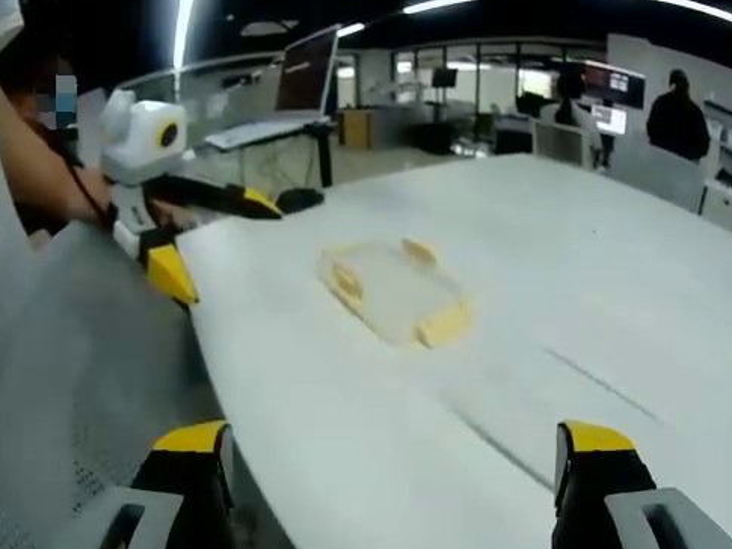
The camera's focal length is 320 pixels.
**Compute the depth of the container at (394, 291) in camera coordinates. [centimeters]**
34.1 cm

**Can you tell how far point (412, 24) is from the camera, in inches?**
179.9 in

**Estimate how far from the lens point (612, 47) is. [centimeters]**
281.1 cm

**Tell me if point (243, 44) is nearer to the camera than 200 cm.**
no

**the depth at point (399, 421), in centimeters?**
20.7 cm

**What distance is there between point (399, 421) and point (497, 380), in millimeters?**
86 mm

